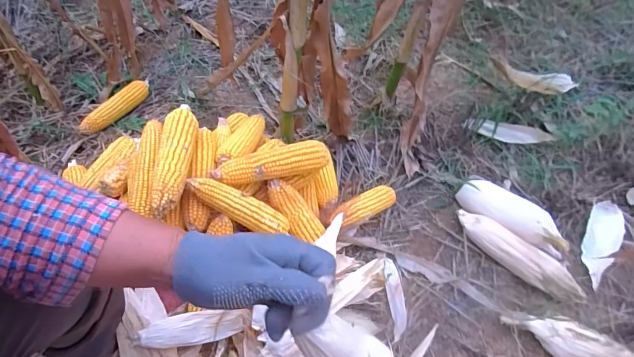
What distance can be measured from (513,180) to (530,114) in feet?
0.747

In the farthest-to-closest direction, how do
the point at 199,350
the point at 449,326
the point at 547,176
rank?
the point at 547,176, the point at 449,326, the point at 199,350

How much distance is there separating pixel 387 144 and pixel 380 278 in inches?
15.42

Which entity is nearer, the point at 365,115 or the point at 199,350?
the point at 199,350

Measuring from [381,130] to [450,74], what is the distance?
414mm

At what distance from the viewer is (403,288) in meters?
0.814

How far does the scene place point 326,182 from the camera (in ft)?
2.835

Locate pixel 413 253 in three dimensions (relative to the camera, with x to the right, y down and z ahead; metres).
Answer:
(0.208, 0.163, 0.883)

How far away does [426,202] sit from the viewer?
0.952m

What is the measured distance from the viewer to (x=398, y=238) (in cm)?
89.2

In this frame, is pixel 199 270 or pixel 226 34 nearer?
pixel 199 270

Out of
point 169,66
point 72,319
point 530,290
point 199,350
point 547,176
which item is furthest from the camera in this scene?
point 169,66

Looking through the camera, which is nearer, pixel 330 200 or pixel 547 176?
pixel 330 200

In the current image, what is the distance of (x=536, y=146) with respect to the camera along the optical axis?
1.118 metres

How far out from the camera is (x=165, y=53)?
3.902ft

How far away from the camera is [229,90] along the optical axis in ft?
3.612

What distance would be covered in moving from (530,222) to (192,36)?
1.112 m

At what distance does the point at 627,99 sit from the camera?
1.199 m

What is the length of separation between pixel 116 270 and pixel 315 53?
0.594m

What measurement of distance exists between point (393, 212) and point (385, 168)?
14.3 centimetres

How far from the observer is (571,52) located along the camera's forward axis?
1333 millimetres

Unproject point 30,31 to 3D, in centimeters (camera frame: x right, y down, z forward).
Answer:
(-97.7, -49.9, 117.0)

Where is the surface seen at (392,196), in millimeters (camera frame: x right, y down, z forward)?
(168, 40, 909)
